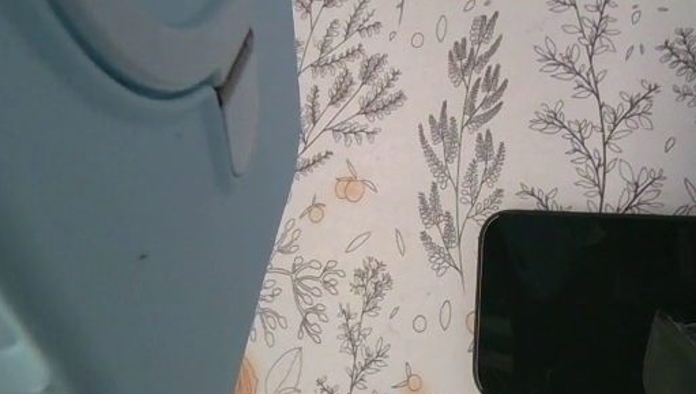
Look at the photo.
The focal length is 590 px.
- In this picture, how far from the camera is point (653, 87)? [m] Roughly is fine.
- About 0.20m.
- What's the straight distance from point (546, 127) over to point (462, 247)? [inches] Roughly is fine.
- About 2in.
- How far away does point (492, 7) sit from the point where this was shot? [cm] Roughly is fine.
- About 23cm.
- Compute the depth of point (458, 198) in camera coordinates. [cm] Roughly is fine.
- About 23cm.
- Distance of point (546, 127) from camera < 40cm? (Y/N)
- Y.
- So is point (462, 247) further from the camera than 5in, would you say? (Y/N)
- Y.
